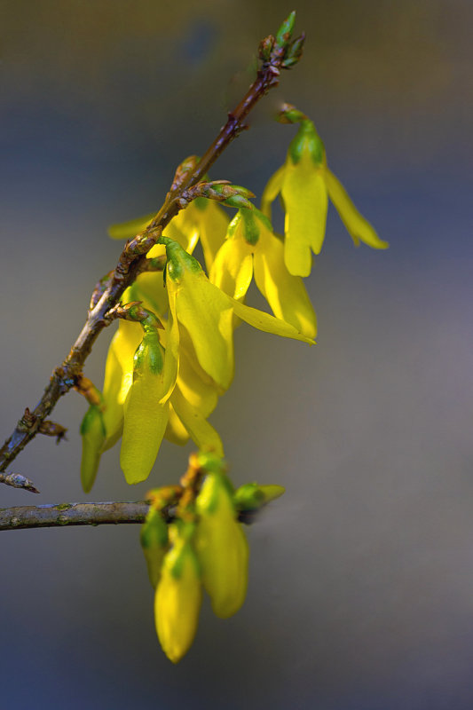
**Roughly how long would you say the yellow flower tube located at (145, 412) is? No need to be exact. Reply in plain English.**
In the real world, the longest dimension of the yellow flower tube located at (145, 412) is about 23 mm.

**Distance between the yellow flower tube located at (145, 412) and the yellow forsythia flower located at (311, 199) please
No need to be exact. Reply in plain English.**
Measured point to point, the yellow flower tube located at (145, 412) and the yellow forsythia flower located at (311, 199) are 45 mm apart.

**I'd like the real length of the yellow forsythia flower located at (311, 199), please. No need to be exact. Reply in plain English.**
The true length of the yellow forsythia flower located at (311, 199), not its pixel size, is 28 mm.

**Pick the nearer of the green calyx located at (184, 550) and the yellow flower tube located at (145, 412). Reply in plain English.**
Depth-wise, of the green calyx located at (184, 550) and the yellow flower tube located at (145, 412), the nearer is the green calyx.

